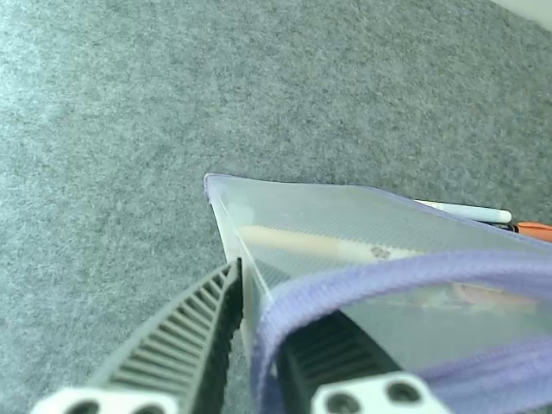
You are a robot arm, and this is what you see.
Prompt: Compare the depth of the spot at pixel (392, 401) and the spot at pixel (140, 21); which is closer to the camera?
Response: the spot at pixel (392, 401)

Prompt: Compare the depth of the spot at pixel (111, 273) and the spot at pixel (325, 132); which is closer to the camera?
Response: the spot at pixel (111, 273)

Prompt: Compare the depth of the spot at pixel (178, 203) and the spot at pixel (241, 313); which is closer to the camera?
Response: the spot at pixel (241, 313)

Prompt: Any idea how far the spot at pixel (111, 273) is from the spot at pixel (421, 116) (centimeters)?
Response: 28.6 centimetres

